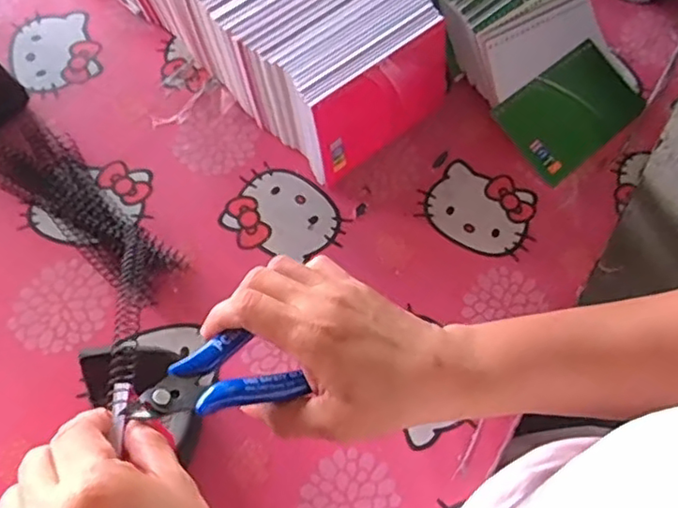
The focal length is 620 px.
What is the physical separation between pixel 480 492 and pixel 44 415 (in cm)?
28.0

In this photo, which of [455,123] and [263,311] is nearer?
[263,311]

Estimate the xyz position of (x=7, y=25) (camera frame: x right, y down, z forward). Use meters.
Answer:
(-0.284, -0.195, 0.530)

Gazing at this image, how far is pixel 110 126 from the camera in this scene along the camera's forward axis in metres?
0.489

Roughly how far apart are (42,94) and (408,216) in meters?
0.312

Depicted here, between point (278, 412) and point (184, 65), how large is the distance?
33.3 centimetres

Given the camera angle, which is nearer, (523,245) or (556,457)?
(556,457)

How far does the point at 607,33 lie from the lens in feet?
1.834

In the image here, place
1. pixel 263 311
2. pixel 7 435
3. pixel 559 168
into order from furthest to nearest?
pixel 559 168 > pixel 7 435 > pixel 263 311

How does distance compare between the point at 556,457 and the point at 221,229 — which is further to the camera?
the point at 221,229

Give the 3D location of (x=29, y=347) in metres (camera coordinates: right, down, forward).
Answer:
(-0.206, 0.062, 0.414)

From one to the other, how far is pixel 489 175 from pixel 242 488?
29.7 centimetres

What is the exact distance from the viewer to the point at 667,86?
1.808 feet

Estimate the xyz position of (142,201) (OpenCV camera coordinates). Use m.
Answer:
(-0.147, -0.039, 0.464)

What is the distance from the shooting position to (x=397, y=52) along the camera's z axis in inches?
17.53

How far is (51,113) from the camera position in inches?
19.30

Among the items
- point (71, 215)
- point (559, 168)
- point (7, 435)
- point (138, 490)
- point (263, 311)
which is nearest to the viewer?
point (138, 490)

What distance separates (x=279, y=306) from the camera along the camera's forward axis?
31.0 cm

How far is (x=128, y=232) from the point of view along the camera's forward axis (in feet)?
1.430

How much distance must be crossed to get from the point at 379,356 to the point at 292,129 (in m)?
0.233

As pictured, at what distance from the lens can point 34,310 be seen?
42.4 centimetres

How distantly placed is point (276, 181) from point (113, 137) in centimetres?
13.2

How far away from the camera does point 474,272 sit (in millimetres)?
459
